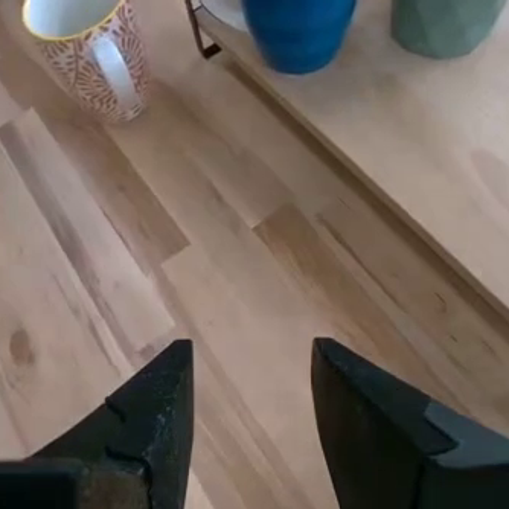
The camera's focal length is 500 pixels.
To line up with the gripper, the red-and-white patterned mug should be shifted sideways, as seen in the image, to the right.
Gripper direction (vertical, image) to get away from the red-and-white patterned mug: down.
